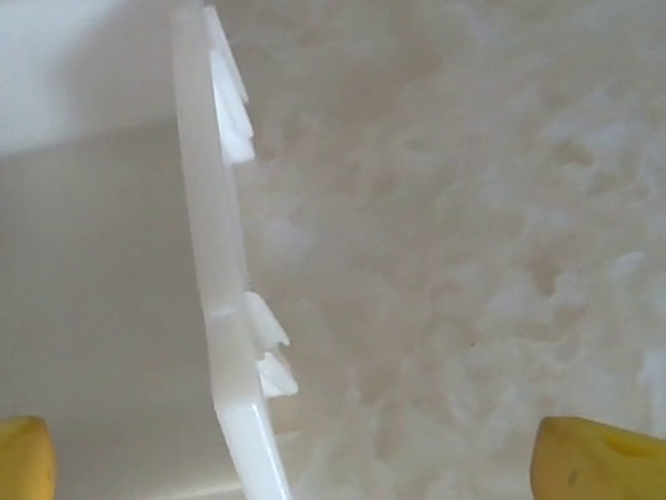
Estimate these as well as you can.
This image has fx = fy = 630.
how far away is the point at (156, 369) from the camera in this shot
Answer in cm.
21.8 cm.

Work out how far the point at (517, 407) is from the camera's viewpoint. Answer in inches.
8.0 in.

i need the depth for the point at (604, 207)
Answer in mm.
223 mm.

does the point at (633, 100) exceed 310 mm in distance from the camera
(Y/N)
N.

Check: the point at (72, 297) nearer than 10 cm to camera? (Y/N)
N.

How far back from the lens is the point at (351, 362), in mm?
213 mm.

